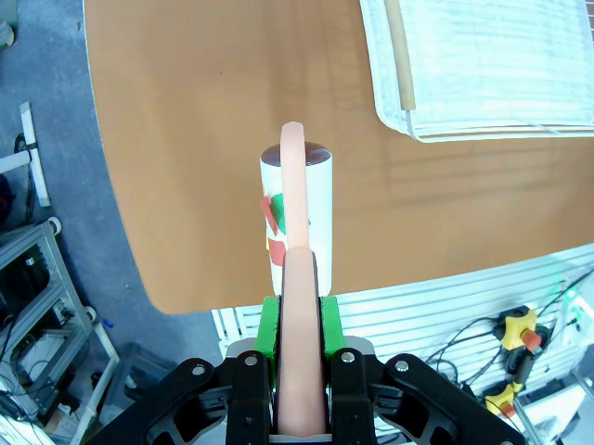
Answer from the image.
What's the depth of pixel (76, 136) in this frame, in cm? Roughly is fine. Digits only. 106
Ranking pixel (84, 401) and pixel (513, 175) by distance from the camera, which comes out farther? pixel (84, 401)
What depth does the camera see pixel (96, 245) at, in cm? Roughly is fine. Digits only. 122
What is the distance between the camera and pixel (400, 351), in cm? Roughly is fine. Digits only. 66
How far off is pixel (76, 136) from pixel (400, 351), in cm? Roughly is fine. Digits only. 129
